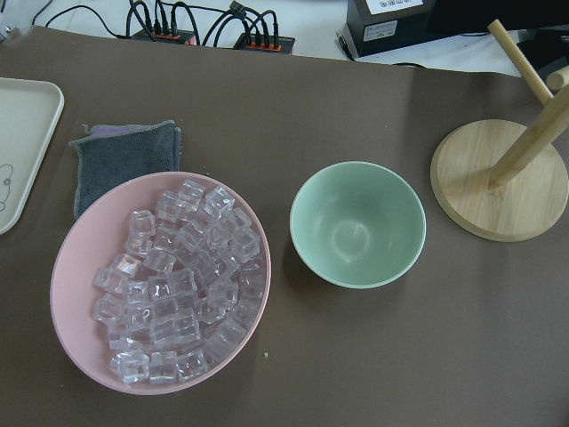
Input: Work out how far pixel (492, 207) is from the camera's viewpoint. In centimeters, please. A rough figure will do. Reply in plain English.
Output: The distance from the camera to pixel (492, 207) is 45 cm.
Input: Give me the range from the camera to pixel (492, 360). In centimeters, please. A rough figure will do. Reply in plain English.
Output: Pixel (492, 360) has a depth from the camera of 41 cm.
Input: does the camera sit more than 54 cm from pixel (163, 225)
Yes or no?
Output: no
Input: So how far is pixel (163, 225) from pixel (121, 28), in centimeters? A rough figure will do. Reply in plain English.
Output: Pixel (163, 225) and pixel (121, 28) sit about 48 cm from each other.
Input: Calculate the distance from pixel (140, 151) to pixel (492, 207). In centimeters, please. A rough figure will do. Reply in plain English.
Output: Going straight from pixel (140, 151) to pixel (492, 207) covers 42 cm.
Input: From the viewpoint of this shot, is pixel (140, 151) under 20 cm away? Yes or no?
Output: no
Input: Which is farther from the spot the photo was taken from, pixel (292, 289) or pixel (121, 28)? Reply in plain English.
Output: Between pixel (292, 289) and pixel (121, 28), the object deeper in the scene is pixel (121, 28).
